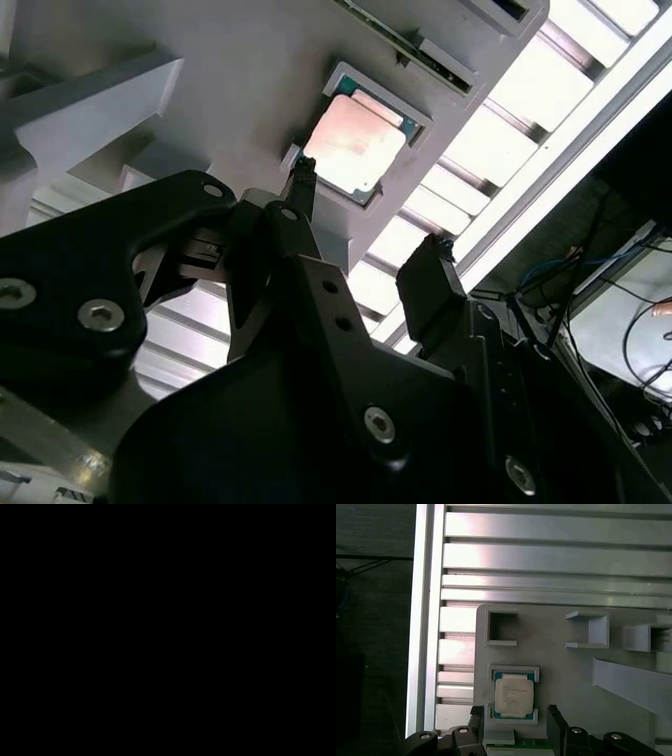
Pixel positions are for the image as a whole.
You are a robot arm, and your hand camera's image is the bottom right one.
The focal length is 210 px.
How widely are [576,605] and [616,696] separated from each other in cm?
12.0

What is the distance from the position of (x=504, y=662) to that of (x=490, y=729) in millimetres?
80

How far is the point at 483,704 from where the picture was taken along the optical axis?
0.25 metres

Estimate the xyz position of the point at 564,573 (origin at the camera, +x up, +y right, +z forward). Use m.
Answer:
(0.073, 0.076, 0.258)

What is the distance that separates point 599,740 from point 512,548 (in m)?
0.22

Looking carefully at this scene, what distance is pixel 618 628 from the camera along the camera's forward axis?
9.80 inches

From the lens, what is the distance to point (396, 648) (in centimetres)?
110.1

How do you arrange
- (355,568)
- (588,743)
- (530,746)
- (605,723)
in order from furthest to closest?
1. (355,568)
2. (605,723)
3. (530,746)
4. (588,743)

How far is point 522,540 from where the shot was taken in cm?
26.0

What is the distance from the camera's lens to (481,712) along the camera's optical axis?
5.33 inches

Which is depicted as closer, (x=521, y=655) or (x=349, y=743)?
(x=521, y=655)

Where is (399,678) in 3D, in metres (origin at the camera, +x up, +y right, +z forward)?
(-0.244, -0.544, 1.092)

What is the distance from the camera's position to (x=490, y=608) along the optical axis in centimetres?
21.2

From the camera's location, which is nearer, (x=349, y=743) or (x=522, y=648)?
(x=522, y=648)

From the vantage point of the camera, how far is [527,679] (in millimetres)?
234

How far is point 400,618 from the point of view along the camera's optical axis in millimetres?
1110

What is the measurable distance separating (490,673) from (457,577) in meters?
0.13
